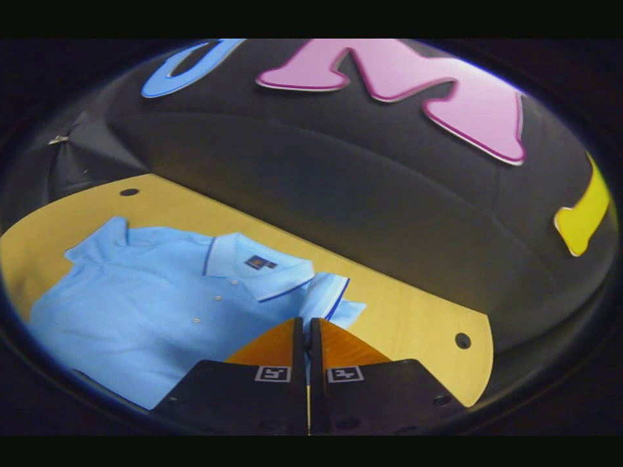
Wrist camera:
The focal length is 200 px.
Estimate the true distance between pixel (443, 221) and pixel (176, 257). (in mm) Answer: about 414 millimeters
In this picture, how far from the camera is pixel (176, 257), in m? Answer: about 0.242 meters
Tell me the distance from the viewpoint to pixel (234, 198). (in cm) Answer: about 40.9 centimeters
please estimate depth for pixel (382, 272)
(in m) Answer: about 0.391 meters
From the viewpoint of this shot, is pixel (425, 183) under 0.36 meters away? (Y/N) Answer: Y
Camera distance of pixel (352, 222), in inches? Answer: about 13.0 inches
